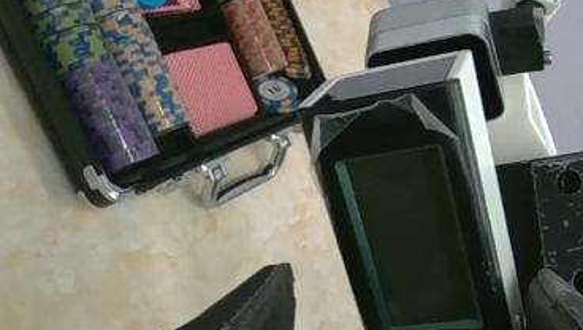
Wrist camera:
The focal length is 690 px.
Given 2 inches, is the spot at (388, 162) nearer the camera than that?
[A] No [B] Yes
A
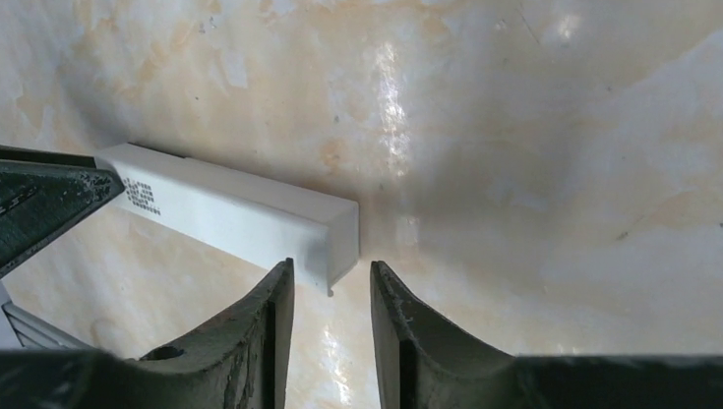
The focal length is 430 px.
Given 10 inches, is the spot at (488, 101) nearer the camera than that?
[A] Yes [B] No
A
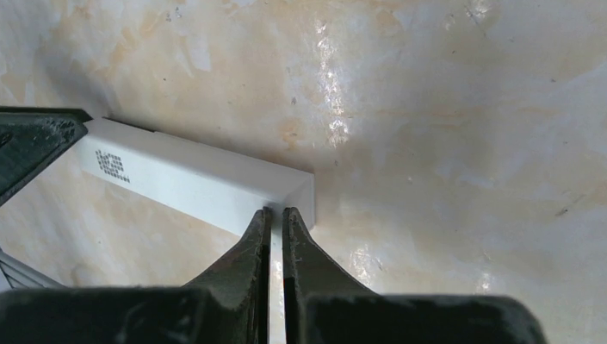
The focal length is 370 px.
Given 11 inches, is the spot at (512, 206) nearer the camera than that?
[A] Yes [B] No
A
